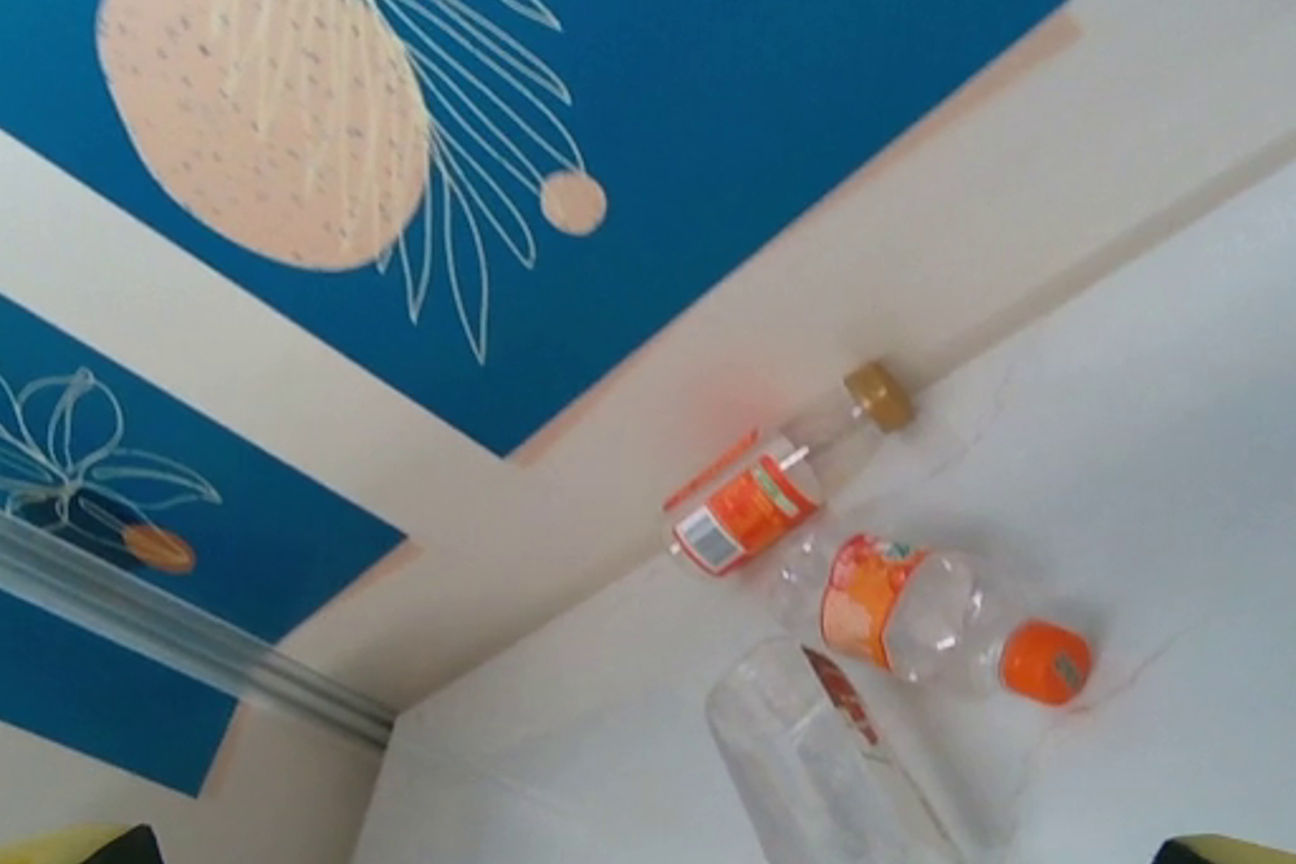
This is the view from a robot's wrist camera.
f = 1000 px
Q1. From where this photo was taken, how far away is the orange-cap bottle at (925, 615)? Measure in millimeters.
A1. 408 mm

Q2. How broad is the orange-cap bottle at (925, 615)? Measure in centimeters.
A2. 5.6 cm

